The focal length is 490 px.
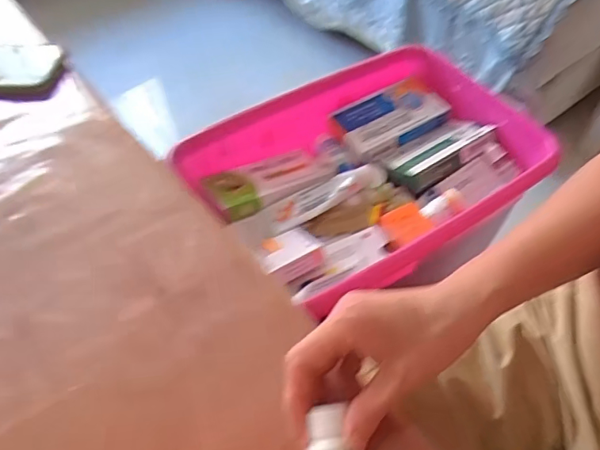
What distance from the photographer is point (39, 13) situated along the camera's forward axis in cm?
182.2

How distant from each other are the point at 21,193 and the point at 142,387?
0.765 feet

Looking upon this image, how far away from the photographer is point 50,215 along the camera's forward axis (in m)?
0.448

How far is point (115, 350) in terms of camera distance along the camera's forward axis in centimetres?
36.8

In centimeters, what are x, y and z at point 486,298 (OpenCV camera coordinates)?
(11.4, 4.5, 29.5)

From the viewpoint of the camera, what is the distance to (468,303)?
293mm

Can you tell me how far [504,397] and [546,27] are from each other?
0.617 meters

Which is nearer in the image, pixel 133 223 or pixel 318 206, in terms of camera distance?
pixel 133 223

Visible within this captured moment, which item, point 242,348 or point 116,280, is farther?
point 116,280

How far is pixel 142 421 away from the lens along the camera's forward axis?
1.091 ft

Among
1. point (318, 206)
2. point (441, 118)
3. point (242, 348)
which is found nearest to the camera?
point (242, 348)

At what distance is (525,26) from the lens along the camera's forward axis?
2.503 ft

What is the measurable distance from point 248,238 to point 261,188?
0.067 m

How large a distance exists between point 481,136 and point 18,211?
49.1 cm

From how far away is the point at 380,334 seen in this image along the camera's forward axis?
281mm

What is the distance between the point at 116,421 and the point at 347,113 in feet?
1.418

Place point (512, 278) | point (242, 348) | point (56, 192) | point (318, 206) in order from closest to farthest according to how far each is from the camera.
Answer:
point (512, 278) < point (242, 348) < point (56, 192) < point (318, 206)

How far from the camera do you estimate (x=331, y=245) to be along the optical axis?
53.6 cm

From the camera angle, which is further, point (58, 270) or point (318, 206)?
point (318, 206)

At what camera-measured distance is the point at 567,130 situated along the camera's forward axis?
3.244 ft

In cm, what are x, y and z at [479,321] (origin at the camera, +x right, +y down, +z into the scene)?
(10.9, 5.9, 29.3)

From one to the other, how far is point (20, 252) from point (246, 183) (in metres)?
0.234

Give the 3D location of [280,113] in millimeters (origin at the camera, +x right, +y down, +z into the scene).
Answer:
(-23, -133, 592)
